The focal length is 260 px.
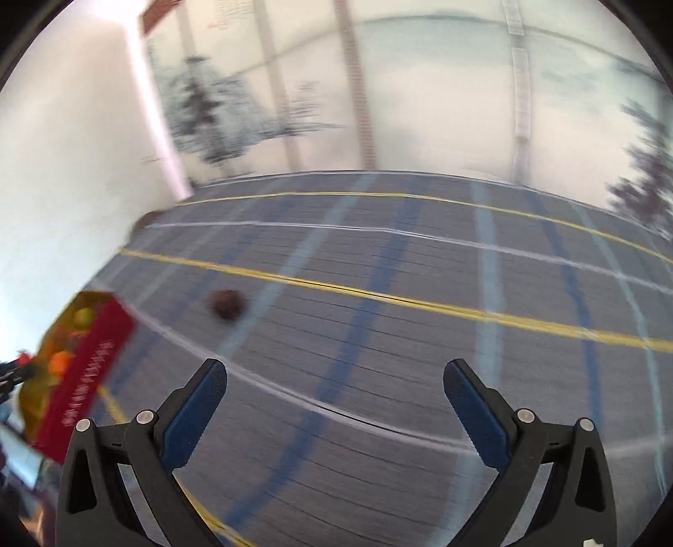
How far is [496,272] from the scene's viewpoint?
8.81 inches

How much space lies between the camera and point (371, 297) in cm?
23.2

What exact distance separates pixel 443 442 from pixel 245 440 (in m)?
0.131

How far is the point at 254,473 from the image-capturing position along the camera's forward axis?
131 millimetres

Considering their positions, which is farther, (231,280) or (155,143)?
(155,143)

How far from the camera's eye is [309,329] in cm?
21.8

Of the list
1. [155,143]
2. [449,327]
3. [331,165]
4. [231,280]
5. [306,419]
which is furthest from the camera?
[155,143]

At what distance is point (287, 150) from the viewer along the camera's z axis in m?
1.109

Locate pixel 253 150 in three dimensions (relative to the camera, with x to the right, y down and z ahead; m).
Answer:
(-0.428, -0.713, 1.179)

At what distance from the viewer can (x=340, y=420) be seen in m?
0.154

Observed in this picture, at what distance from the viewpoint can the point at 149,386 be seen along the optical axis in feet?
0.627

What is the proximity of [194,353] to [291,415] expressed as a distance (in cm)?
12.0

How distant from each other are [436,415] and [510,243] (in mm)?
224

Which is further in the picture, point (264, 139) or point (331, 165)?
point (264, 139)

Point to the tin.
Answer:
[84,370]

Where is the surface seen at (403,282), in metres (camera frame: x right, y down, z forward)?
(0.064, -0.003, 0.238)

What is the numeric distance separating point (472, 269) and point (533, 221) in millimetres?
168

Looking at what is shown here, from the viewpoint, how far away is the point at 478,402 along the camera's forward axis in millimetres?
72
